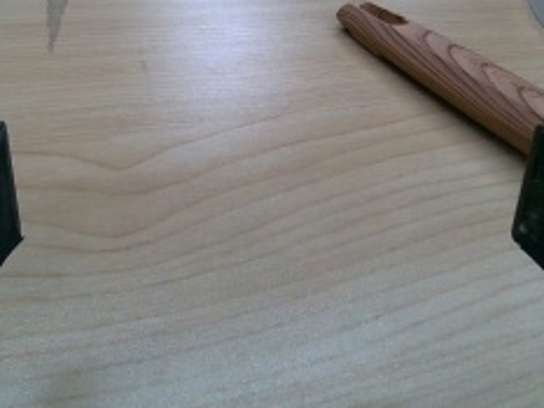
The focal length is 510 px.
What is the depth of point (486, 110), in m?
0.173
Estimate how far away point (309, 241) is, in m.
0.144
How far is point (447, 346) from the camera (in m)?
0.124
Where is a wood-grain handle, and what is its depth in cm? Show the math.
Location: (486, 92)
Edges: (460, 108), (487, 60)
Size in pixels = √((487 − 460)² + (108 − 60)²) = 55 px
Real size ≈ 2.0 cm
Depth = focal length × real size / size in pixels = 510 × 2.0 / 55 = 18.5 cm
